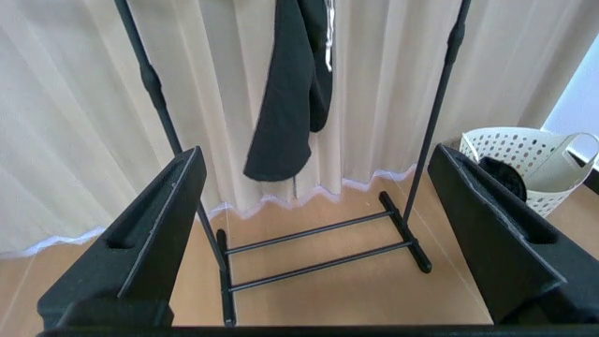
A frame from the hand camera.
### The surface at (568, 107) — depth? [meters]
1.458 meters

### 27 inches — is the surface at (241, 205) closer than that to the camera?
no

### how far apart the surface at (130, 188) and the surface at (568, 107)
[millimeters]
2066 millimeters

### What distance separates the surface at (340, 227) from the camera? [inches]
54.0 inches

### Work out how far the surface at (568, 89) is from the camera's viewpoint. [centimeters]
140.2 centimeters

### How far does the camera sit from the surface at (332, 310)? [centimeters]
110.3 centimeters

